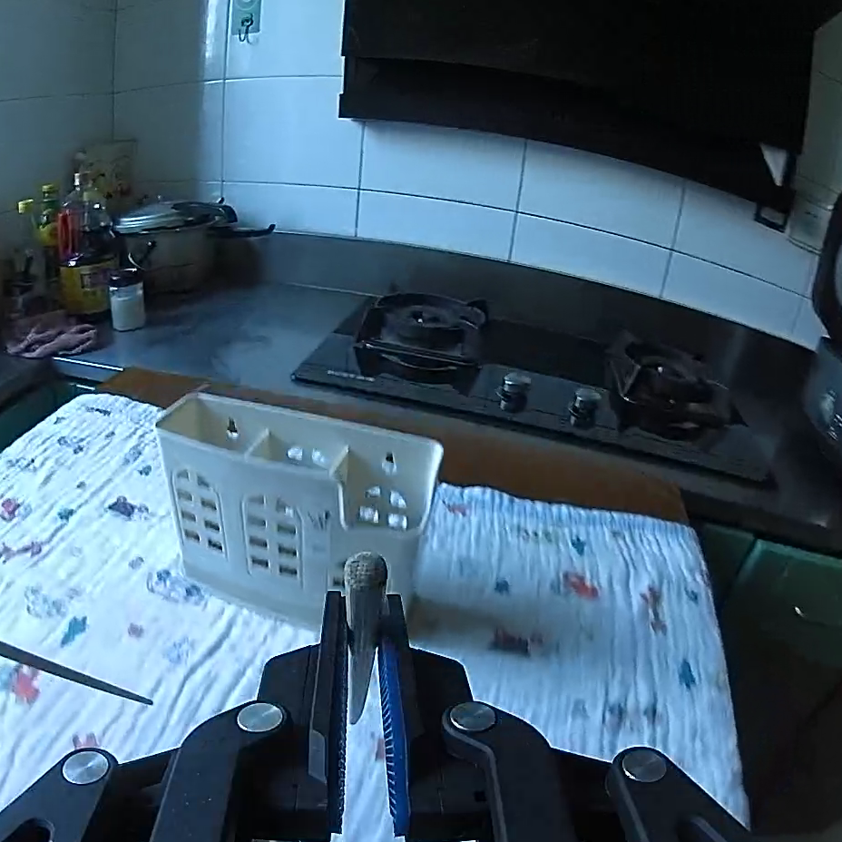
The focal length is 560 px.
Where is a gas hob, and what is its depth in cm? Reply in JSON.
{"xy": [530, 379], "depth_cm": 85.6}
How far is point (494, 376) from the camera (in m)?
0.857
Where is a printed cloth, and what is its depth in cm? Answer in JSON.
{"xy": [67, 579], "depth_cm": 43.2}
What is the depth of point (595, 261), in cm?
99.8
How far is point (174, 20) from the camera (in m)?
0.929
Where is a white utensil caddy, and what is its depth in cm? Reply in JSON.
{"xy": [294, 506], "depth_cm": 35.4}
